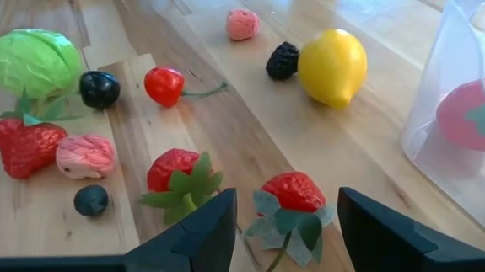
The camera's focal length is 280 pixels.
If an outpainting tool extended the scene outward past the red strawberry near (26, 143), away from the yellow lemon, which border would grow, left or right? left
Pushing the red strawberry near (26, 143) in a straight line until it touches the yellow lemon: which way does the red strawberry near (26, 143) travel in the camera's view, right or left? right
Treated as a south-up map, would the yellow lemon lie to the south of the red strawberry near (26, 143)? yes
